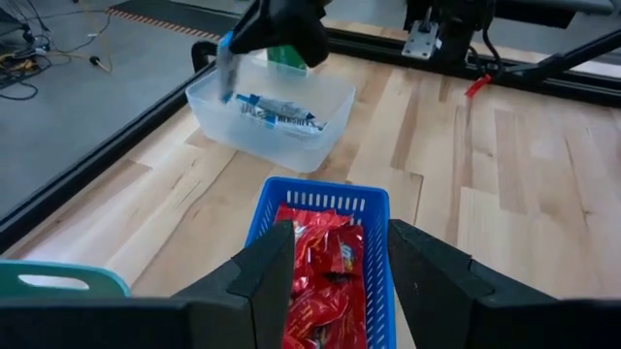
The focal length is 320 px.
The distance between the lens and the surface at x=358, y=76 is 22 inches.
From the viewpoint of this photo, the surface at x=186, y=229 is 13 inches away.
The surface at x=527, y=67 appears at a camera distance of 21 inches.
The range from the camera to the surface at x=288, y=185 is 12 inches.
